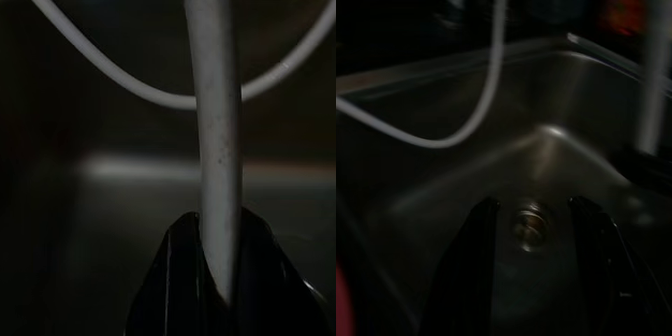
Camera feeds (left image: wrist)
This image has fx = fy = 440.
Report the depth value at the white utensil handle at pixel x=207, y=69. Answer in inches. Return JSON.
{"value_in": 3.1}
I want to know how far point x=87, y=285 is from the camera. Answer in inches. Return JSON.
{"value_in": 14.0}
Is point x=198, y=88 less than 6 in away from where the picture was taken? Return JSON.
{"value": true}
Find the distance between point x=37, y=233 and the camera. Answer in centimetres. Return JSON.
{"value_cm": 37.1}
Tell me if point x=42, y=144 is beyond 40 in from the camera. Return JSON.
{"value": false}
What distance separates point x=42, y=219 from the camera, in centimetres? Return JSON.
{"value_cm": 38.0}
